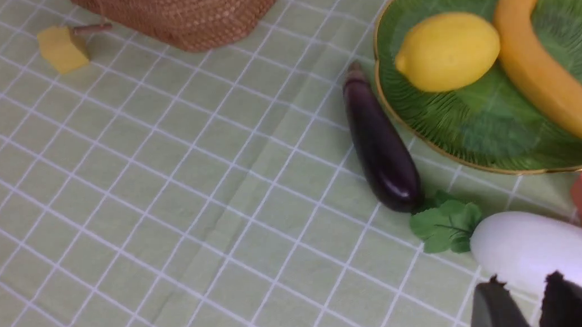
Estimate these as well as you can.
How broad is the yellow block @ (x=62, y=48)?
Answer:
4.6 centimetres
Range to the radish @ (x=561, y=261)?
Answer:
35.2 centimetres
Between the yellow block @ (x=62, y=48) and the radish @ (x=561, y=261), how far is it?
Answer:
51.3 centimetres
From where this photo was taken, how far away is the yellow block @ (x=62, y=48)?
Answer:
53.3 centimetres
